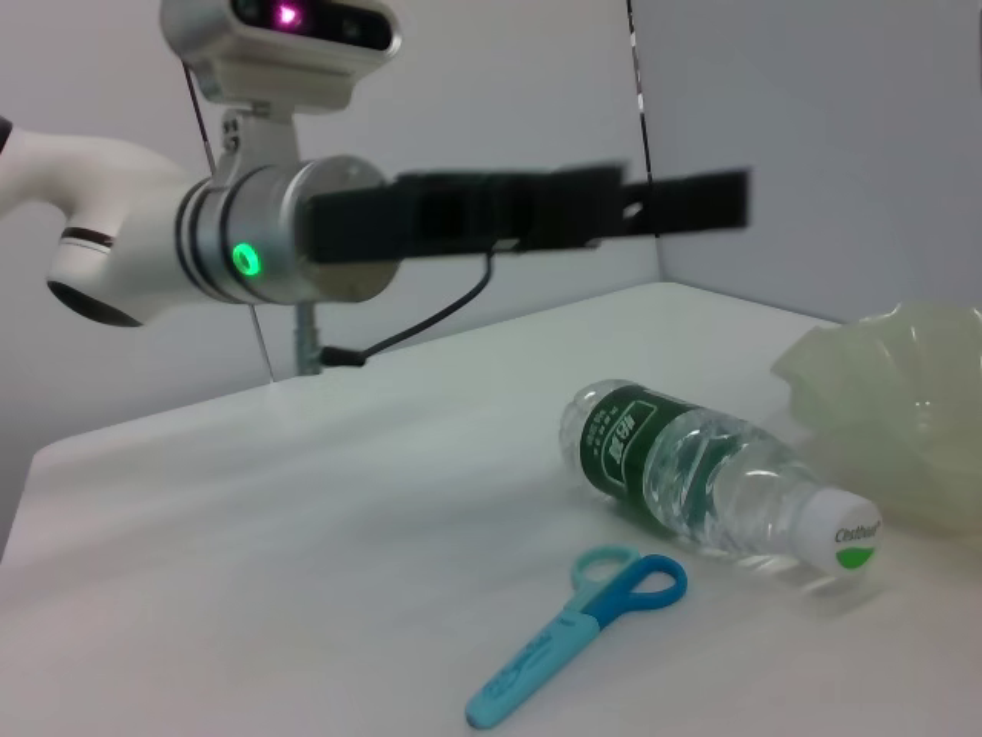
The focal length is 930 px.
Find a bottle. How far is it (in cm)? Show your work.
Location: (714, 476)
Edge pixels: (693, 539), (745, 423)
Size in the image = sqrt((745 - 693)^2 + (539 - 423)^2) = 127 px
Real size: about 5.7 cm
Depth = focal length * real size / size in the image = 930 * 5.7 / 127 = 41.7 cm
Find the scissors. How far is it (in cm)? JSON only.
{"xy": [599, 602], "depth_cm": 39.0}
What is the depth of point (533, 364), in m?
0.750
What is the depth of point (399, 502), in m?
0.539
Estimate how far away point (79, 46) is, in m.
0.732
